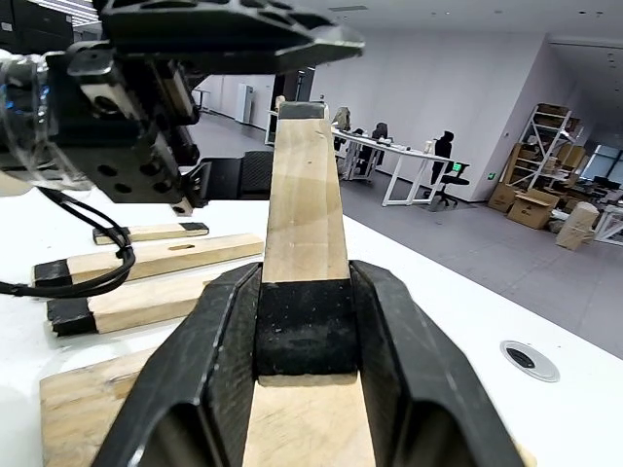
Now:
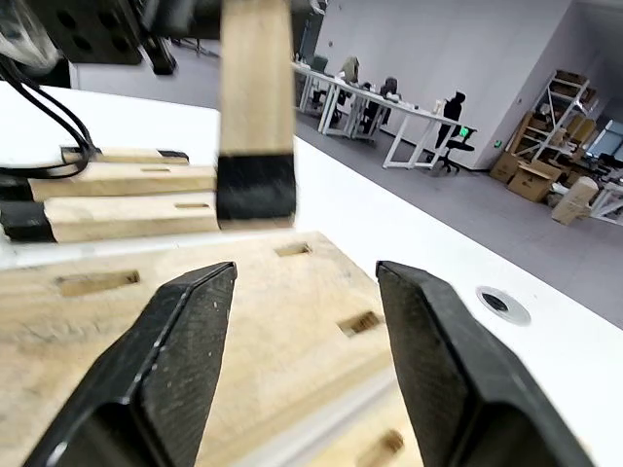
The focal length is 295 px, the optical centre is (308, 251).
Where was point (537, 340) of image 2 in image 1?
[568, 394]
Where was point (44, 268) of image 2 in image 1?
[95, 368]
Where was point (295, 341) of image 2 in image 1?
[336, 427]
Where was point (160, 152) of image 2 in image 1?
[181, 225]
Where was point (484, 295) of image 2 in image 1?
[508, 350]
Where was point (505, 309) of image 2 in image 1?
[532, 366]
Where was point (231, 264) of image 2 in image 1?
moved
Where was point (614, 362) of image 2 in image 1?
out of view
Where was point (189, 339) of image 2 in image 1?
on the gripper
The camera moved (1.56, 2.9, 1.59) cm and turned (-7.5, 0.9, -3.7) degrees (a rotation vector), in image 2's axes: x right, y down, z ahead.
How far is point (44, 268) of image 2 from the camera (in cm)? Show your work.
Same point in image 1: (95, 368)
Lens distortion: small
Corrected for the turn = (95, 368) rotated by (7.5, -0.9, 3.7) degrees = (91, 313)
Parallax in x = 91 − 44 = 47 px
Pixels from centre = 91 − 308 = -217 px
Depth = (focal length × move right − pixels from centre × move ahead) / parallax = (295 × 1.56 − (-217) × 1.59) / 47 = (460.2 − (-345.03)) / 47 = 805.23 / 47 = 17.1 cm
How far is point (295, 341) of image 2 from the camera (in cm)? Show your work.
Same point in image 1: (336, 427)
Lens distortion: small
Corrected for the turn = (336, 427) rotated by (7.5, -0.9, 3.7) degrees = (320, 379)
Parallax in y = 379 − 341 = 38 px
Pixels from centre = 379 − 251 = 128 px
Depth = (focal length × move down − pixels from centre × move ahead) / parallax = (295 × 2.9 − 128 × 1.59) / 38 = (855.5 − 203.52) / 38 = 651.98 / 38 = 17.2 cm
